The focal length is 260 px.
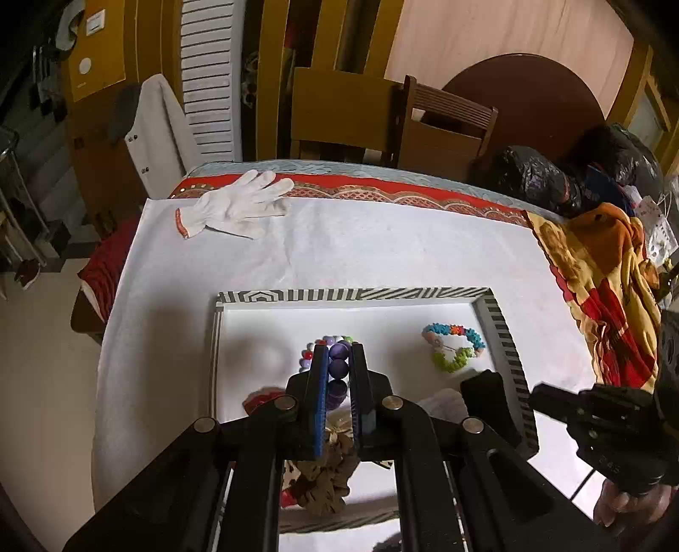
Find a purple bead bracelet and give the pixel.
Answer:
(339,365)

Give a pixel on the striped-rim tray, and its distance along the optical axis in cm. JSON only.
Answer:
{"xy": [356, 294], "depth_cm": 27.6}

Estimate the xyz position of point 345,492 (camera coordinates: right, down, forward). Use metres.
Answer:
(0.004, 0.174, 0.168)

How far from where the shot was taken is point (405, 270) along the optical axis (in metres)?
0.348

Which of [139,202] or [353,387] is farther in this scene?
[139,202]

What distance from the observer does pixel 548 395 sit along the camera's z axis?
0.140 m

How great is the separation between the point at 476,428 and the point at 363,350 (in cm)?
6.4

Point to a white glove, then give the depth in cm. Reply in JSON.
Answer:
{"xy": [238, 207], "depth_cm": 35.5}

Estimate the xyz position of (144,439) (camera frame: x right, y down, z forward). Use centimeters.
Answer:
(-19.6, 15.5, 17.1)

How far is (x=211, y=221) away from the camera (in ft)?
1.082

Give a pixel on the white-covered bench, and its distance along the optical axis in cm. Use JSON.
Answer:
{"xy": [339, 250], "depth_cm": 34.8}

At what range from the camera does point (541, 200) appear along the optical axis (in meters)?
0.684

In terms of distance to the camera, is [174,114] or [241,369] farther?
[174,114]

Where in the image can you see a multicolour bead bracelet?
(328, 341)

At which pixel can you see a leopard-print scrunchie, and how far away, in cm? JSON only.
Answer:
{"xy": [326, 483], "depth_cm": 16.2}

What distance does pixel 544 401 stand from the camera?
0.142 metres

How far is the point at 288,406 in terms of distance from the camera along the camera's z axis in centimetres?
7.6

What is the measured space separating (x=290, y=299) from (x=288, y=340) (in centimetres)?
4.2

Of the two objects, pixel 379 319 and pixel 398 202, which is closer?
pixel 379 319

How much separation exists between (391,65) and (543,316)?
3.165 ft

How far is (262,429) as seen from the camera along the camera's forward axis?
62mm

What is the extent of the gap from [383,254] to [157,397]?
33.2 cm

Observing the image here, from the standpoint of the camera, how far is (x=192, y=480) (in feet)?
0.138
